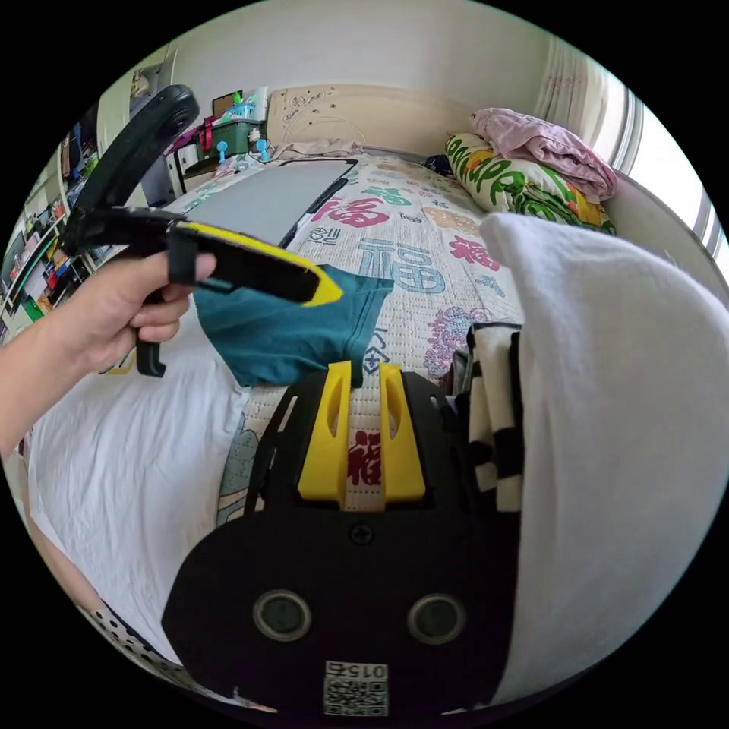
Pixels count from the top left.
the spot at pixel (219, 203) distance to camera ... 55 centimeters
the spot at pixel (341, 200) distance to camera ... 59 centimeters
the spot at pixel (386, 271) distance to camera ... 39 centimeters
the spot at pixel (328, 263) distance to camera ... 38 centimeters
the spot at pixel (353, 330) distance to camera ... 30 centimeters
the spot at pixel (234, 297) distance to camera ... 30 centimeters
